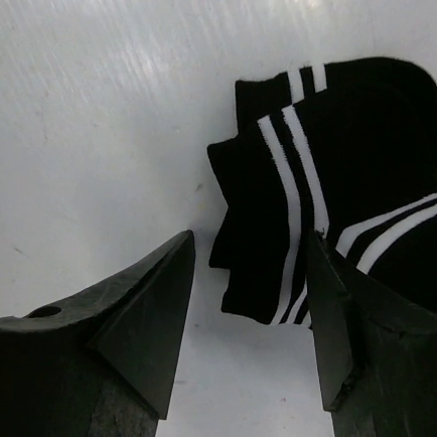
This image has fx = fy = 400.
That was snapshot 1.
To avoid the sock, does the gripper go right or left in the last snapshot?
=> left
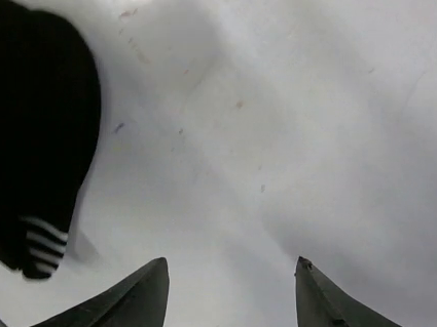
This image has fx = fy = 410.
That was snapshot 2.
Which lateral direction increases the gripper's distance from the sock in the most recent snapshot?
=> right
